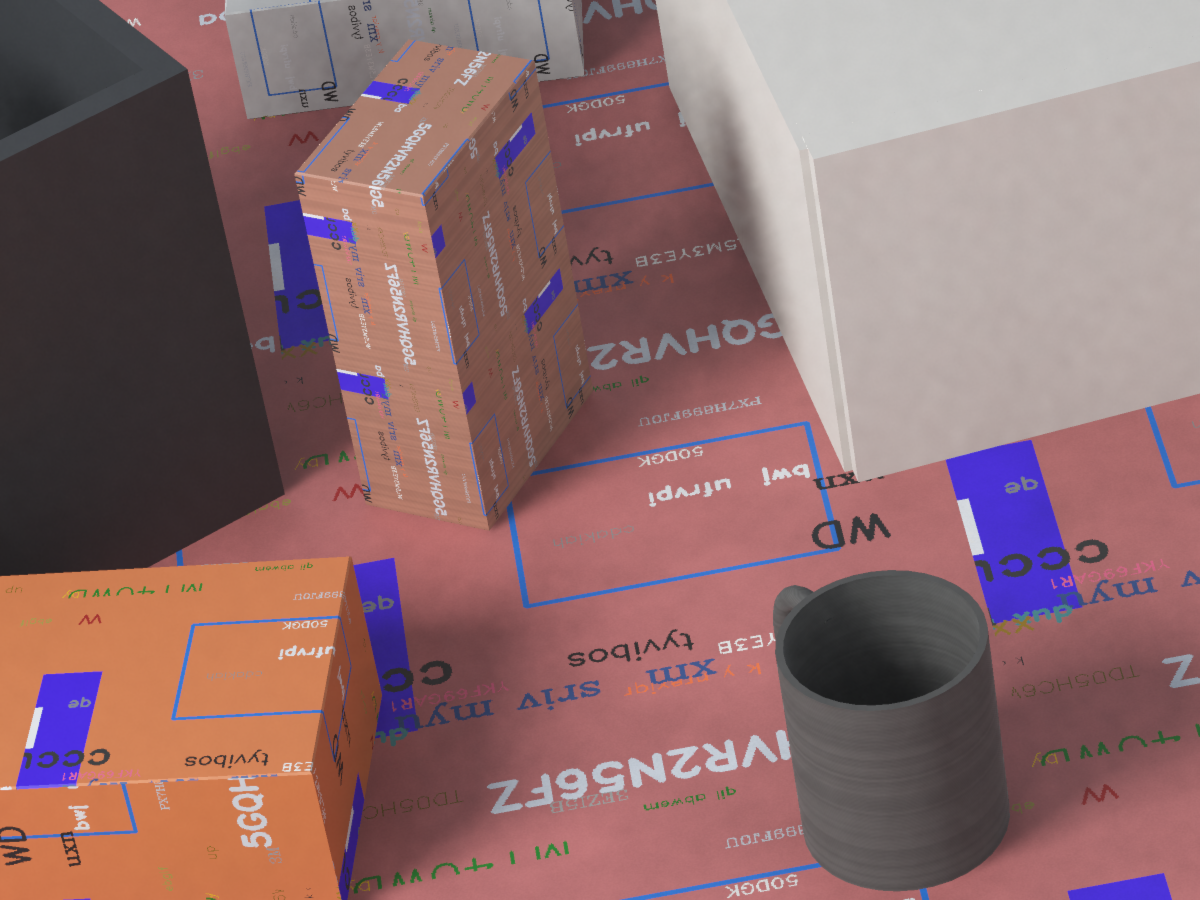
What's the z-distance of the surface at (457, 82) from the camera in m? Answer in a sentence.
The z-distance from the camera to the surface at (457, 82) is 2.09m.
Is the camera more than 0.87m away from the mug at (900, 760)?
yes
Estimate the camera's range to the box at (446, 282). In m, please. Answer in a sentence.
The box at (446, 282) has a depth from the camera of 2.06m.
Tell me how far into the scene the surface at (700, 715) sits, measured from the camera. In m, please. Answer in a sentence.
In this image, the depth of the surface at (700, 715) is roughly 2.03m.
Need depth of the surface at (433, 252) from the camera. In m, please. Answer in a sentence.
Looking through the camera, the surface at (433, 252) is about 2.05m away.
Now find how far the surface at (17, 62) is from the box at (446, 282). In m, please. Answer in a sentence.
Taking depth into account, the box at (446, 282) and the surface at (17, 62) are 0.24m apart.
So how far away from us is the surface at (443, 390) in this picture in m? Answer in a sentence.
Looking through the camera, the surface at (443, 390) is about 2.10m away.
